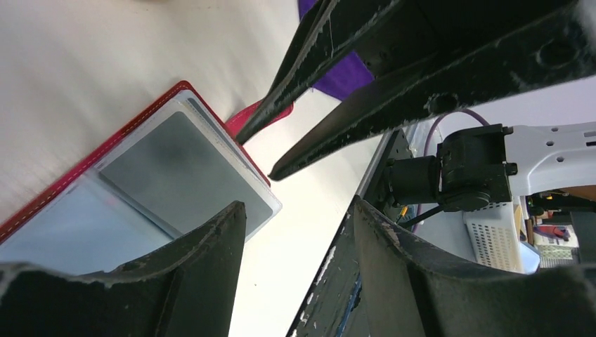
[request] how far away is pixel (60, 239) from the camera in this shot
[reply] about 13.5 centimeters
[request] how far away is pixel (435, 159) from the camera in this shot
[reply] about 38.7 centimeters
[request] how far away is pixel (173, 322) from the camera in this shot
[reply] about 6.5 centimeters
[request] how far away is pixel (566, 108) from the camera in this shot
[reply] about 54.6 centimeters
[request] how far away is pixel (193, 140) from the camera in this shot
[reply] about 18.2 centimeters
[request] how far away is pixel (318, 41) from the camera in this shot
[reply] about 10.6 centimeters
